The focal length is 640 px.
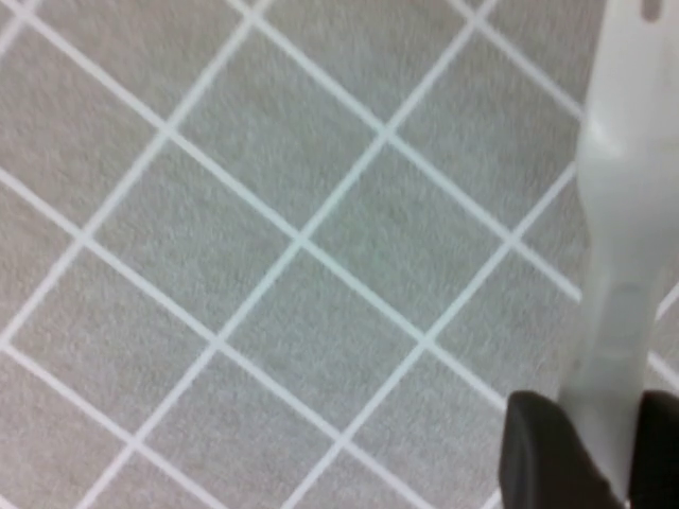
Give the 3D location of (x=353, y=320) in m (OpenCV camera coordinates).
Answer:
(0.005, 0.016, 0.194)

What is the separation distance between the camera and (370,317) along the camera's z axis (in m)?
0.194

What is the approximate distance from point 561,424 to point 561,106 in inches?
4.56

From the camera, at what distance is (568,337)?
0.197m

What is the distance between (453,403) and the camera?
19.9 centimetres

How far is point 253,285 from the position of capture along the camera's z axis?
7.51 inches

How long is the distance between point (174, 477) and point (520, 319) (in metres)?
0.116

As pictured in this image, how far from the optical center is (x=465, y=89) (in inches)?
7.30

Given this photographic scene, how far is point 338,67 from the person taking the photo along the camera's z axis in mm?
183

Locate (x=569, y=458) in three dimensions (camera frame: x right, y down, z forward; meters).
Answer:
(0.032, 0.026, 0.090)

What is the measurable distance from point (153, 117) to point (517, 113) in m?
0.104

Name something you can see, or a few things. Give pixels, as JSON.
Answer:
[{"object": "handle", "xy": [621, 212]}]

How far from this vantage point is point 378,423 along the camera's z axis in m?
0.199

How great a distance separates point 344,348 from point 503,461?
0.267 ft

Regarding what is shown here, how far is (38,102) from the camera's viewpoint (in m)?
0.181
